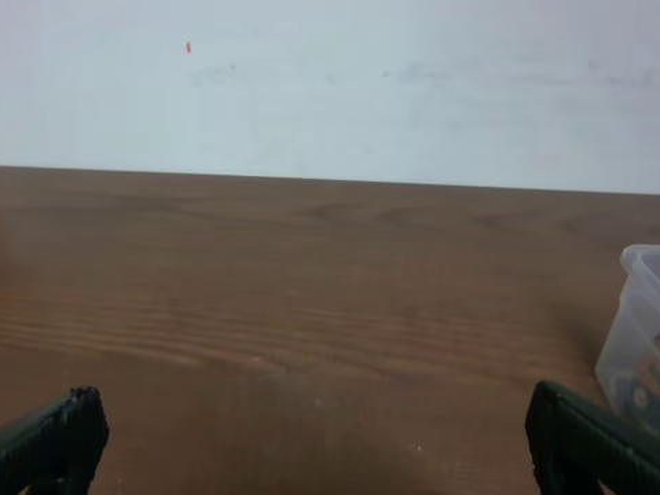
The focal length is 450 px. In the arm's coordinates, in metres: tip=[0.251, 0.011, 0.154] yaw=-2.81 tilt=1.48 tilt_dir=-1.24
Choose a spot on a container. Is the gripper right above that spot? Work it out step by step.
Container: at (640, 323)
Going straight down, the gripper lands: below the picture
Offset right in the picture ≈ 0.203 m
Offset up in the picture ≈ 0.139 m
Picture right, in the arm's axes = (cos(yaw), sin(yaw)) = (cos(-2.81), sin(-2.81)) = (-0.946, -0.326)
Picture up, in the arm's axes = (-sin(yaw), cos(yaw)) = (0.326, -0.946)
Move = offset right · picture right + offset up · picture up = 0.203 · (-0.946, -0.326) + 0.139 · (0.326, -0.946) = (-0.147, -0.198) m
New position = tip + move = (0.251, 0.011) + (-0.147, -0.198) = (0.104, -0.187) m
Distance to move = √((-0.147)² + (-0.198)²) = 0.247 m
Lined up (within 0.02 m)? 0.247 ≥ 0.02, so no
